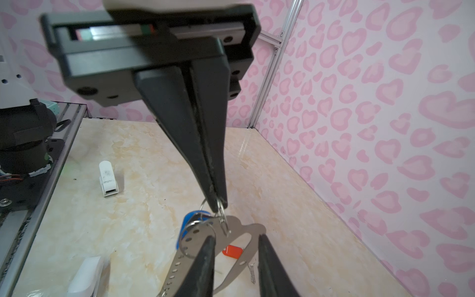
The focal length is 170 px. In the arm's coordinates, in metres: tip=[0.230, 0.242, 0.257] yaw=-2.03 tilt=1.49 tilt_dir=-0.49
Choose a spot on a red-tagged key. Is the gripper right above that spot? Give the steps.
Red-tagged key: at (233, 252)
Going straight down, the gripper lands: below the picture
Error right in the picture: about 0.074 m
Error up in the picture: about 0.138 m
Picture right, in the arm's axes = (cos(yaw), sin(yaw)) = (cos(-2.03), sin(-2.03)) = (-0.443, -0.896)
Picture up, in the arm's axes = (-sin(yaw), cos(yaw)) = (0.896, -0.443)
Move = error right * picture right + error up * picture up = 0.074 * (-0.443, -0.896) + 0.138 * (0.896, -0.443) = (0.091, -0.127) m
Target = tip + move = (0.230, 0.242) + (0.091, -0.127) = (0.321, 0.115) m
Distance to move = sqrt(0.091^2 + (-0.127)^2) = 0.156 m
Lined up (within 0.02 m)? 0.156 >= 0.02, so no
